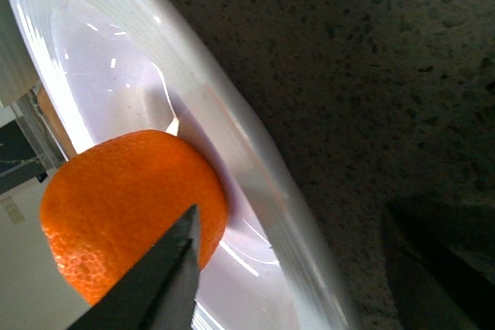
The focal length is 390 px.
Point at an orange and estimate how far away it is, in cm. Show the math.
Position in the image: (117, 195)
Endpoints: (48, 240), (219, 181)
Apparent span = sqrt((219 - 48)**2 + (240 - 181)**2) = 181 px
Physical span ~ 6.6 cm
Distance from the camera = focal length * physical span / apparent span = 390 * 6.6 / 181 = 14.2 cm
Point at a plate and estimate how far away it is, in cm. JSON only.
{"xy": [121, 64], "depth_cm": 17.0}
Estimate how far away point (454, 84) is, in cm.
7.1
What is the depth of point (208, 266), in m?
0.200
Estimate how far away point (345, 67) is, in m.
0.088
